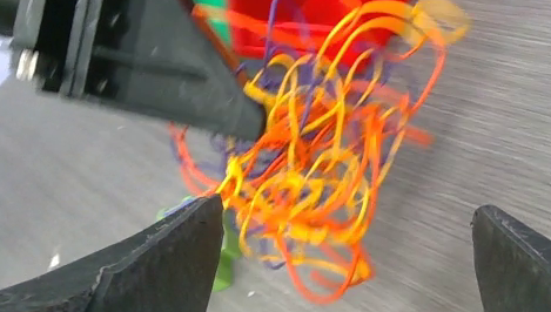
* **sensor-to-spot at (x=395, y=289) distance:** 269 mm.
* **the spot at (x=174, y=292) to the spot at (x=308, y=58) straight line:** 256 mm.
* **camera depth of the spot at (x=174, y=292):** 117 mm.
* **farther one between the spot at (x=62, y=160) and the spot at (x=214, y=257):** The spot at (x=62, y=160).
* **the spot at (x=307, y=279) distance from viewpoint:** 302 mm.
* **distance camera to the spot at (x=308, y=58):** 349 mm.
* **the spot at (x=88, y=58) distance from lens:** 229 mm.
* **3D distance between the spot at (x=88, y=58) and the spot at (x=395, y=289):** 187 mm.
